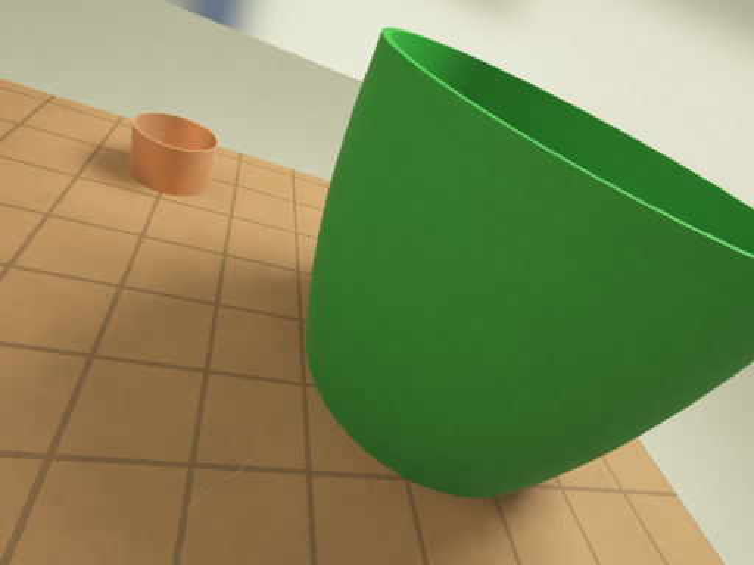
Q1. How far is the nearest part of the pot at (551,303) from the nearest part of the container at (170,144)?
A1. 124mm

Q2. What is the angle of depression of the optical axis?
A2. 32 degrees

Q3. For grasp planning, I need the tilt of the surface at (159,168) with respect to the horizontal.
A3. 89 degrees

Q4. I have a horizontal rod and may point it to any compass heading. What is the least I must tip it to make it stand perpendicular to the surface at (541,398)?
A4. 6 degrees

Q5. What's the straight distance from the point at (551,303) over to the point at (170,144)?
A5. 343mm

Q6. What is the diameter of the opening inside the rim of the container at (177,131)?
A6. 57mm

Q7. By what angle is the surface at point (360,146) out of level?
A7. 88 degrees

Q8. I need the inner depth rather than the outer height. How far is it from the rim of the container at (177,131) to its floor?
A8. 34mm

